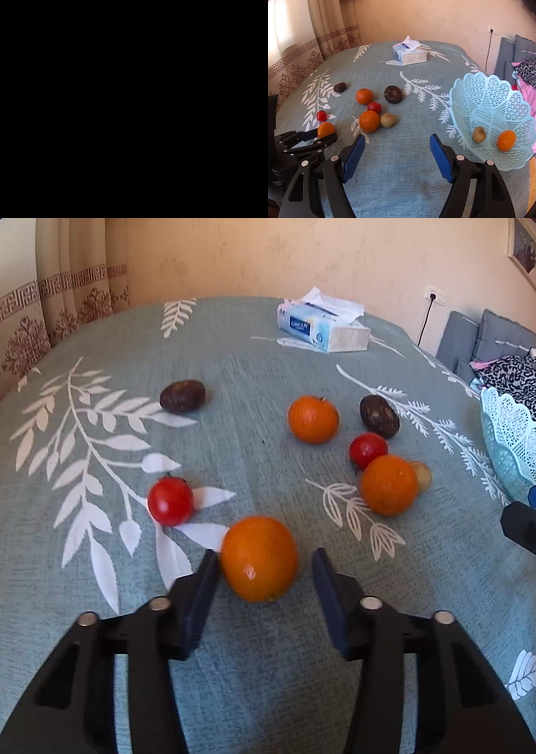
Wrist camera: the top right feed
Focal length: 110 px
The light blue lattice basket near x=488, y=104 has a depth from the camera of 0.206 m.
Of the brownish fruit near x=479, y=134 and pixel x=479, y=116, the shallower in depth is the brownish fruit near x=479, y=134.
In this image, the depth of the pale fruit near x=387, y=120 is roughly 0.190 m.
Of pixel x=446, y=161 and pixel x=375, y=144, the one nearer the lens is pixel x=446, y=161.
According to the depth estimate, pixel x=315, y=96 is 0.292 m from the camera.
